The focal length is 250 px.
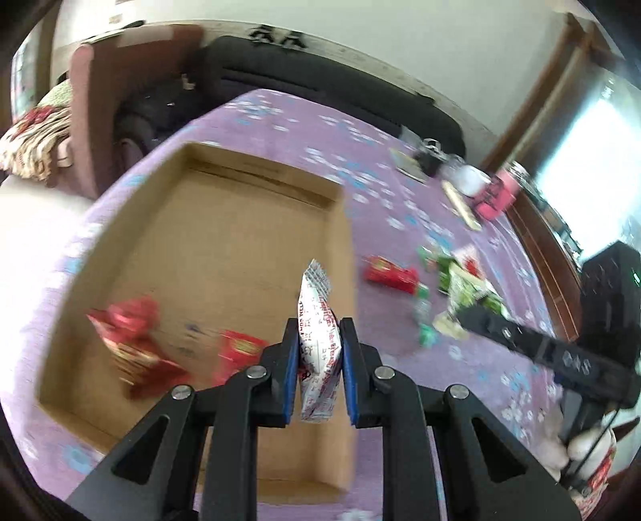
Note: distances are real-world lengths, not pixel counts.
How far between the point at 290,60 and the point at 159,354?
1505 mm

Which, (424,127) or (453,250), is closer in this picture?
(453,250)

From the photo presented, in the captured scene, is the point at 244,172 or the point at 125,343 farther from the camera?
the point at 244,172

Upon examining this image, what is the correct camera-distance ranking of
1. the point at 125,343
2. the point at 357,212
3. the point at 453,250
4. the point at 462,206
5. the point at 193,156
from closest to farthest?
1. the point at 125,343
2. the point at 193,156
3. the point at 357,212
4. the point at 453,250
5. the point at 462,206

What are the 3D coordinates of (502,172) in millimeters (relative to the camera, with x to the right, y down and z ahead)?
(482, -241, 478)

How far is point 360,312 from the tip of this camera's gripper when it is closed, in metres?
0.108

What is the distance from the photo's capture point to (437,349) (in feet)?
0.771

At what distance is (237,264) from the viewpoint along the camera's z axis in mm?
208

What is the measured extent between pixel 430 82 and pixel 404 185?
144.1 centimetres

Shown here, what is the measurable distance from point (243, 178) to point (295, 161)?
0.354 ft

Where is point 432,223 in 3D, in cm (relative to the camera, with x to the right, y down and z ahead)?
(19.8, -7.0, 39.1)

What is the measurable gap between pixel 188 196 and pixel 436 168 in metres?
0.551

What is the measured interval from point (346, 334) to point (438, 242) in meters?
0.322

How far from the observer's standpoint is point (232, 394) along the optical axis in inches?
2.57

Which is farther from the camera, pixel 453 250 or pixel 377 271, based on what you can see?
pixel 453 250

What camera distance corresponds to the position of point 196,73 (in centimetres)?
99.0

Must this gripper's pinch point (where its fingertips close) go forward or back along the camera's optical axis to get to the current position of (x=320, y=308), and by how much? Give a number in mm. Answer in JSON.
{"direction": "back", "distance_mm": 23}

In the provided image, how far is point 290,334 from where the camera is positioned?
104 millimetres

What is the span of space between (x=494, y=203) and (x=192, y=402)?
66.0 cm

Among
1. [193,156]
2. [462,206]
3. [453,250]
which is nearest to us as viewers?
[193,156]

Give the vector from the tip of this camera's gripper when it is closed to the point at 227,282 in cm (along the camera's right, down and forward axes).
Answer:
(-7.4, -2.0, 6.2)

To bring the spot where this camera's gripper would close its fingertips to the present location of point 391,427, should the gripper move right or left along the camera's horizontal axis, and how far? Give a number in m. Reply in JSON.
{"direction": "right", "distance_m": 0.021}

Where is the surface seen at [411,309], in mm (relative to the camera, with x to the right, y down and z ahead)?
(103, 49, 257)

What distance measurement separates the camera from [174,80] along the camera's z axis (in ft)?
3.071

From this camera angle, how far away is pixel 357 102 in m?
1.188

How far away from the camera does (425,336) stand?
9.43 inches

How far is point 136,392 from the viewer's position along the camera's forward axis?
112 millimetres
